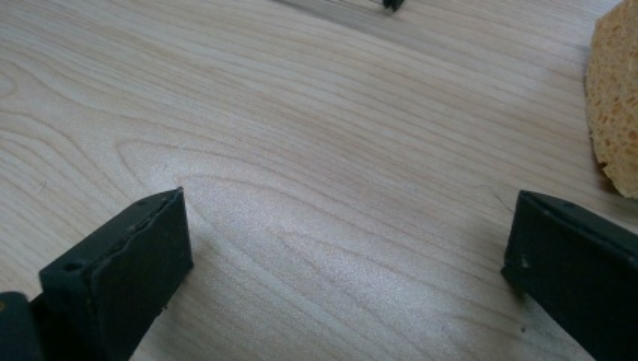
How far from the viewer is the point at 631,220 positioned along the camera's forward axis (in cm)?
10.0

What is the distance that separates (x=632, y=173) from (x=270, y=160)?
0.110 m

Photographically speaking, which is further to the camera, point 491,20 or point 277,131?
point 491,20

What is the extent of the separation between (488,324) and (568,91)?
96 mm

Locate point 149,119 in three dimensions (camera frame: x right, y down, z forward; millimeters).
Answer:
(-62, -22, 119)

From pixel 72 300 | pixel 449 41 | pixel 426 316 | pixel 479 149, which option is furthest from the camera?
pixel 449 41

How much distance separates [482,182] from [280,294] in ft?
0.239

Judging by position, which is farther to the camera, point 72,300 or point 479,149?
point 479,149

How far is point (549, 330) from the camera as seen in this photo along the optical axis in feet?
0.284

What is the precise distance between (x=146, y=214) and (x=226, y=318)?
3.9 cm

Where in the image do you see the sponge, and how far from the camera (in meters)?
(613, 97), 0.108 meters

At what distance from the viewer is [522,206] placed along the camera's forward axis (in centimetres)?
7.7

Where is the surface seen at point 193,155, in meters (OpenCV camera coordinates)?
(-0.043, -0.008, 0.112)

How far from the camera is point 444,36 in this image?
0.138 m

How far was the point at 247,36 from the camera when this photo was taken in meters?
0.139

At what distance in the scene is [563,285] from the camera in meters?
0.068

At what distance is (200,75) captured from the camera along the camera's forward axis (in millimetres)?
129

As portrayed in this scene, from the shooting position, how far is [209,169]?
11.0 cm
